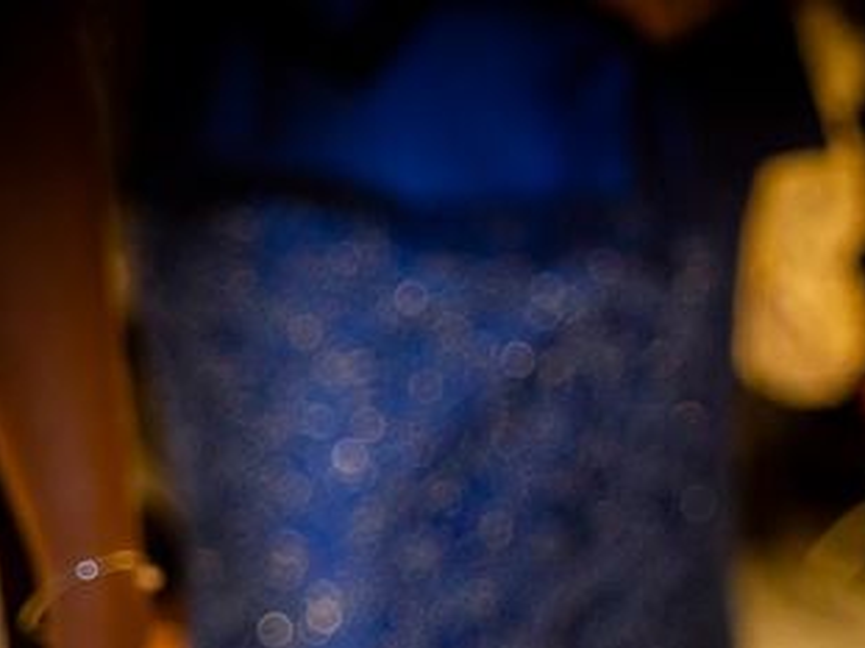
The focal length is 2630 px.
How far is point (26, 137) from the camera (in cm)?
103.3
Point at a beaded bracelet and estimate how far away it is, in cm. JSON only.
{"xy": [87, 577], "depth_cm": 106.1}
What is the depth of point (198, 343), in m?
1.235
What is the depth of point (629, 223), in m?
1.289
